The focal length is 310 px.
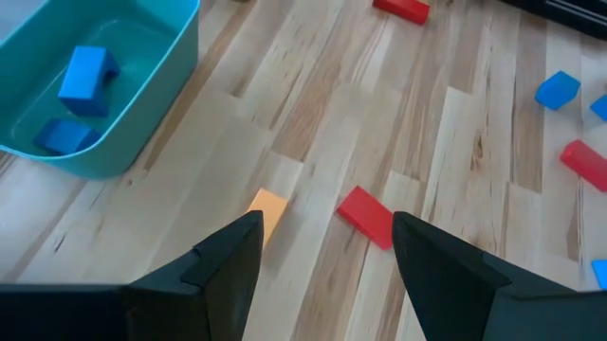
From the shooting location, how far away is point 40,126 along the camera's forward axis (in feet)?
0.934

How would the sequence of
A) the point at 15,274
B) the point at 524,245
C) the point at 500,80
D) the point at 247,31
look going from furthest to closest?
1. the point at 500,80
2. the point at 247,31
3. the point at 524,245
4. the point at 15,274

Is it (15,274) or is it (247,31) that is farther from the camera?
(247,31)

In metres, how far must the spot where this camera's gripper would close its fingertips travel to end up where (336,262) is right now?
0.184

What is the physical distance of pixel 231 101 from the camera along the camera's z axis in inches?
12.96

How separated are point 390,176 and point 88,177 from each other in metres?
0.283

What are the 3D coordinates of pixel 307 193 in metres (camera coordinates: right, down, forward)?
(0.002, 0.020, 0.303)

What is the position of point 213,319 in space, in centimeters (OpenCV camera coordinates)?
(-1.9, 3.0, 6.3)

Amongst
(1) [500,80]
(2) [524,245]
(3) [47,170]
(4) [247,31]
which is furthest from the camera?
(1) [500,80]

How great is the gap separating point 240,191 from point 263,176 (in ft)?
0.087

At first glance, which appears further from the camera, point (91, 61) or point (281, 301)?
point (91, 61)

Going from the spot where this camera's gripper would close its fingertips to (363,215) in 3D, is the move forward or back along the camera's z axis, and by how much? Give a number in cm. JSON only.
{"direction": "forward", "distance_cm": 17.8}

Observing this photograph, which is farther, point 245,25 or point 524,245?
point 245,25

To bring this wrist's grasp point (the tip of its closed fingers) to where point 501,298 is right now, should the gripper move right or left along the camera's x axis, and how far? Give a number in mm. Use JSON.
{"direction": "right", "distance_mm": 27}

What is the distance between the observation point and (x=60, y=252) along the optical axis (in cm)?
25.2

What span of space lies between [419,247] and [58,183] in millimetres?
315

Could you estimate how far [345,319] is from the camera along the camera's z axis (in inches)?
10.40

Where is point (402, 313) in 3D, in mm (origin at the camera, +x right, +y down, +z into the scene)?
(87, 125, 273)

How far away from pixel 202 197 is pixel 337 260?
13.8 cm

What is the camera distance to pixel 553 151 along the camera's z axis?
1.202 feet

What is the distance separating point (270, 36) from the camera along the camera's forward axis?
1.213 feet

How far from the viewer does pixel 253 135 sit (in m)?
0.318

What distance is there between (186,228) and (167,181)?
5.0 centimetres

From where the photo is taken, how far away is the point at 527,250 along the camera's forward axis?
0.314 metres

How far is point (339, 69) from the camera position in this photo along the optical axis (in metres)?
0.366

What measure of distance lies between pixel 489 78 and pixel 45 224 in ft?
1.672

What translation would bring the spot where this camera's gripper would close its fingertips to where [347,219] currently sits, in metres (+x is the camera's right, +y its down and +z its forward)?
(0.030, 0.025, 0.184)
